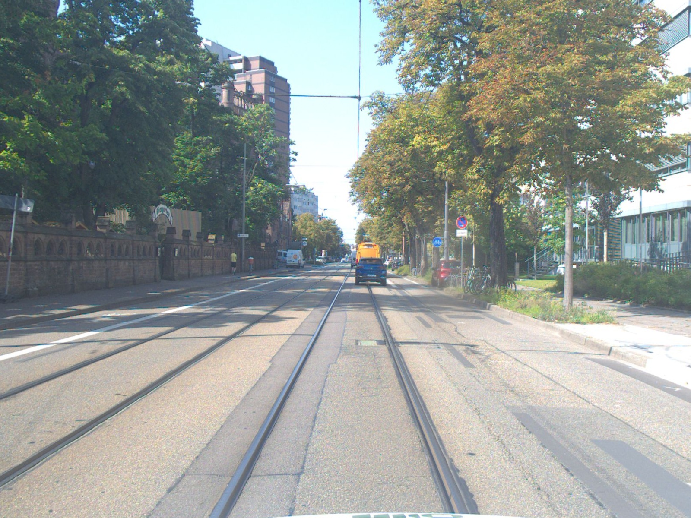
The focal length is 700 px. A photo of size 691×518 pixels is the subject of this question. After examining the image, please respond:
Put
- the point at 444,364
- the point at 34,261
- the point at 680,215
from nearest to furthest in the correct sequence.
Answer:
the point at 444,364 < the point at 34,261 < the point at 680,215

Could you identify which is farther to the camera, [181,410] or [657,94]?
[657,94]

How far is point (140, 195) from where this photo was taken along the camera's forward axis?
40334 mm

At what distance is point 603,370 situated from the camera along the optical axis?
10.4 metres

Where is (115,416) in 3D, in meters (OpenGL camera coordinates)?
(-2.23, -1.46, -6.89)

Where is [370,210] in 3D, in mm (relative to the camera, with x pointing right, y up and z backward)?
(2630, 4854, -72584)

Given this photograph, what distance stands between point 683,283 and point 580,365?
12998 mm

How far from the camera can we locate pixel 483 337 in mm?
14332

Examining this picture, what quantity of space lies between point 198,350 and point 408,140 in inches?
775

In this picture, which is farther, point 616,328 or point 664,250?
point 664,250

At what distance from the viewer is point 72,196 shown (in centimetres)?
3595

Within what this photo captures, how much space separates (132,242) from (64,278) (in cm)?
769

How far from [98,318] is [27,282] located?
5.07 meters

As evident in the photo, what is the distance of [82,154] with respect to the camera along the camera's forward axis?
112 ft

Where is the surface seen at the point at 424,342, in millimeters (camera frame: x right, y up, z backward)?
(1498, -1498, -13137)

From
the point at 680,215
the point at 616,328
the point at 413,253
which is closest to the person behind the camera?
the point at 616,328

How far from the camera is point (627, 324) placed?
17.0 meters

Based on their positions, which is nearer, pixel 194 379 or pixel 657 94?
pixel 194 379

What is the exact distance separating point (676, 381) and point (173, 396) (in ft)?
22.4

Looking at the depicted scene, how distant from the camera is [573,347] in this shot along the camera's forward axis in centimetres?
1309

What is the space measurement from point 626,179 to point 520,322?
454cm

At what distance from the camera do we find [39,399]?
767 cm

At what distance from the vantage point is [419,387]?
8.42 m
